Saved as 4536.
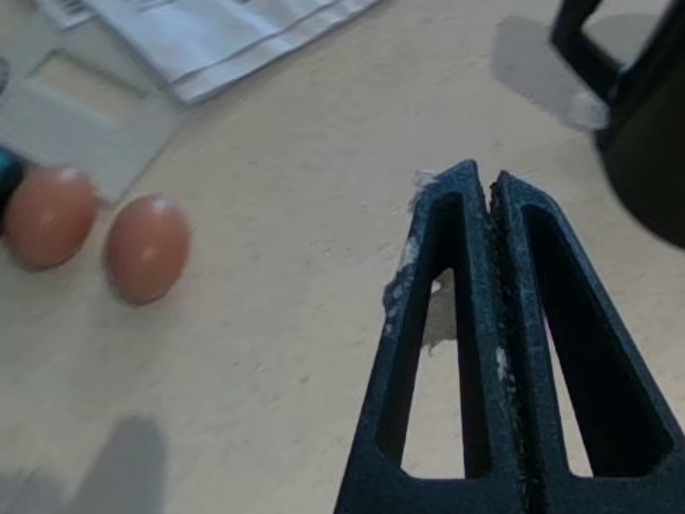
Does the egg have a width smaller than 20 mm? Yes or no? No.
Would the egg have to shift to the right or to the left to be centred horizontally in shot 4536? Right.
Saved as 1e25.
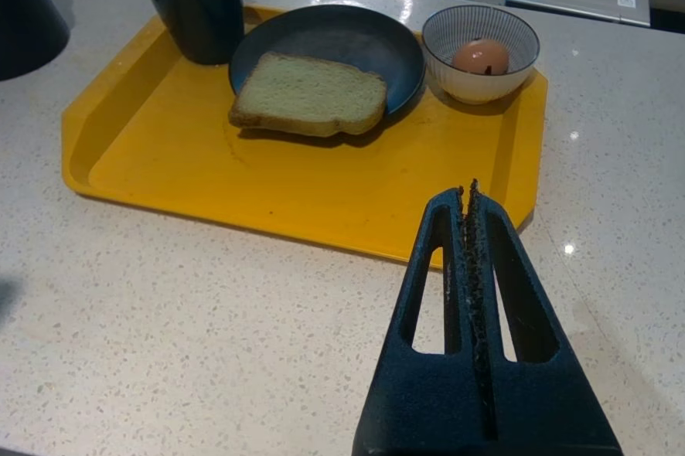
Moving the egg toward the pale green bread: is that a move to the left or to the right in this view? Left.
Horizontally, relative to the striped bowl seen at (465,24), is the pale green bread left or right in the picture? Left.
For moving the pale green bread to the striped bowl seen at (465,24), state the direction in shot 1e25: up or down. Up.
